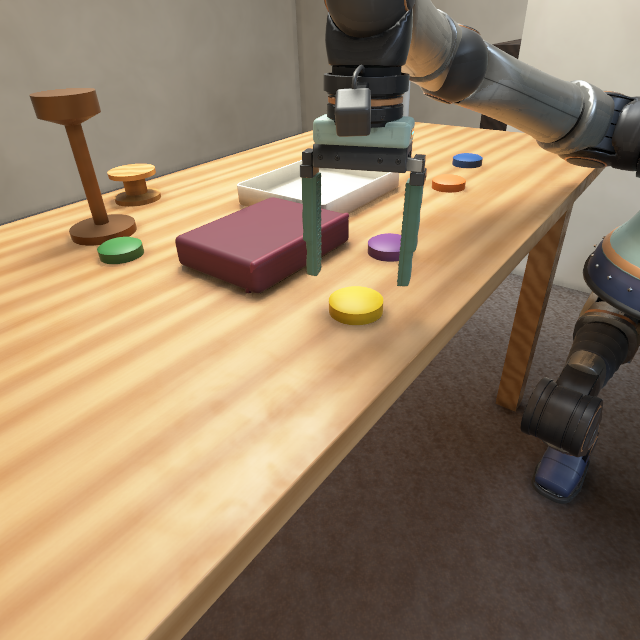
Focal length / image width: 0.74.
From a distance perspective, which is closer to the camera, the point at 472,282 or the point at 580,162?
the point at 472,282

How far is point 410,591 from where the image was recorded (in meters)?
0.976

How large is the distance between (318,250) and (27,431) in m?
0.292

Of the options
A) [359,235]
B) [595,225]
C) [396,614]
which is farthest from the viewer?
[595,225]

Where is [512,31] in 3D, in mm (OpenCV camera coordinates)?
(1309, -1962, 3247)

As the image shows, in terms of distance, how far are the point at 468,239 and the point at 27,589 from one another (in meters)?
0.578

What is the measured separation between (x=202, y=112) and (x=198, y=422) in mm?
3846

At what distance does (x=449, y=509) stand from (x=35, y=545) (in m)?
1.021

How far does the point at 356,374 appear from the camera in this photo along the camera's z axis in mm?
409

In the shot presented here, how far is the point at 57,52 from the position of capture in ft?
9.193

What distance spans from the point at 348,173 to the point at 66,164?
2.815 meters

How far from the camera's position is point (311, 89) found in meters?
4.418

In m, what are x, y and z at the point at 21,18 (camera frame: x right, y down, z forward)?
(-1.634, -1.650, 2.614)

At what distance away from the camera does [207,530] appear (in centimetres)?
29.0

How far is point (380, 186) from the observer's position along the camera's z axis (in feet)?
2.547

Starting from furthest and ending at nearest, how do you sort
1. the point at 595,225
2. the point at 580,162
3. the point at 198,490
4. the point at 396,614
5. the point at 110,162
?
the point at 110,162 → the point at 595,225 → the point at 396,614 → the point at 580,162 → the point at 198,490

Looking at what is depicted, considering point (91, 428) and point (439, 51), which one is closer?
point (91, 428)

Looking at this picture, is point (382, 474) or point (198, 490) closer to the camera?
point (198, 490)

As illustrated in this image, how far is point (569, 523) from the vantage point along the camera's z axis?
1.091 meters

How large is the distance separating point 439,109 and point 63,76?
104.68 inches

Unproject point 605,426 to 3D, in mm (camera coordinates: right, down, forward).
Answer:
(798, 298, 1335)

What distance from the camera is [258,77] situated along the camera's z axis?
405.5cm

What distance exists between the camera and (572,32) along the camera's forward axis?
5.221 ft
